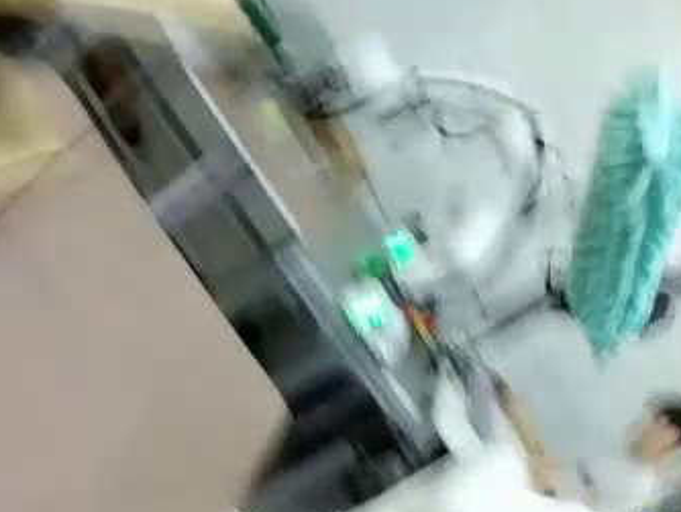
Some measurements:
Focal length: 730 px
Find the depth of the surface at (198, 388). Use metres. 0.948
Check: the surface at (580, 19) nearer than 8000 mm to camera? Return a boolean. true
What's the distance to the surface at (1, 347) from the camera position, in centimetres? 65.4
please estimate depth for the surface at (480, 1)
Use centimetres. 323.9
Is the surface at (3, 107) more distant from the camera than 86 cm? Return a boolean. false
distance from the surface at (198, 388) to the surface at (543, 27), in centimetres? 280.7
